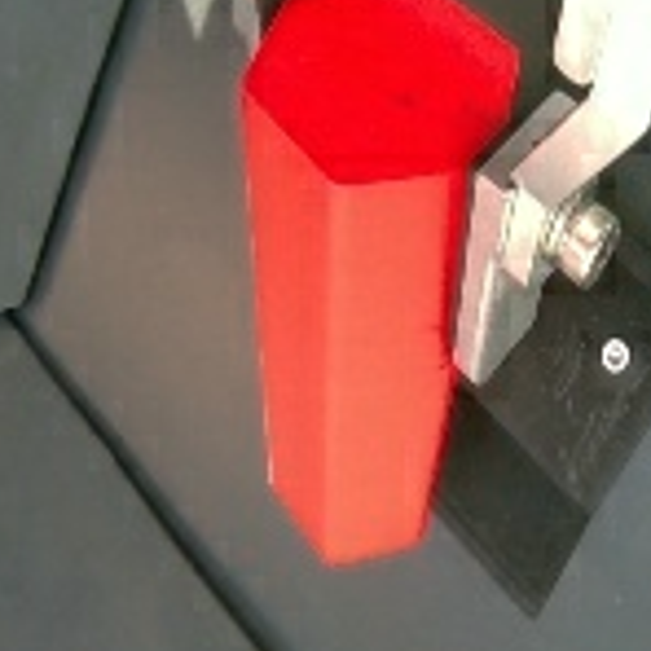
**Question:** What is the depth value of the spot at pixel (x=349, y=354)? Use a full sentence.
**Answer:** The spot at pixel (x=349, y=354) has a depth from the camera of 129 millimetres.

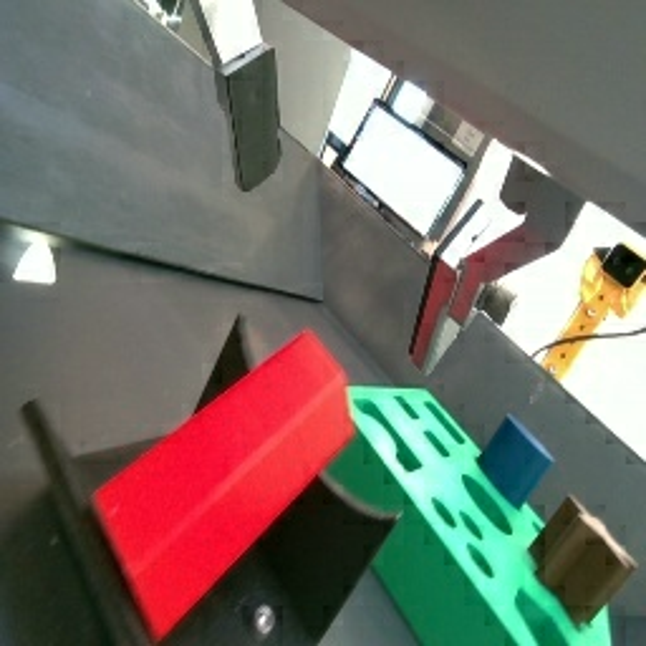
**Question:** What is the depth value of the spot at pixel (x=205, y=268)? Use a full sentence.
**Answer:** The spot at pixel (x=205, y=268) has a depth from the camera of 439 millimetres.

